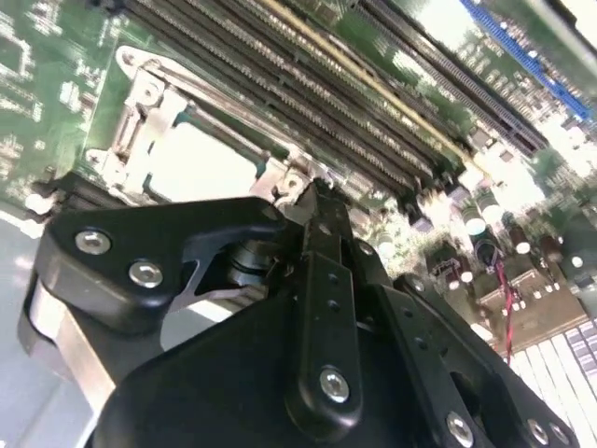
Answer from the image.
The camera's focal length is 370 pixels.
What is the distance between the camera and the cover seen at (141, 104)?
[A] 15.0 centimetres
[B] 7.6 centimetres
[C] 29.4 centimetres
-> A
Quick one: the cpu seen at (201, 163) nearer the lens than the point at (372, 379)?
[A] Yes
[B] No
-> B
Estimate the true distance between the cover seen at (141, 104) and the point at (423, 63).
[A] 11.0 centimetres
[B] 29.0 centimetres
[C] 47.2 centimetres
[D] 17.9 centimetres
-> A
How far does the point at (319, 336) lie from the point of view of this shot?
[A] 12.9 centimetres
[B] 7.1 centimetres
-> B
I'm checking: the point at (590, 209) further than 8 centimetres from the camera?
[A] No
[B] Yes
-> B
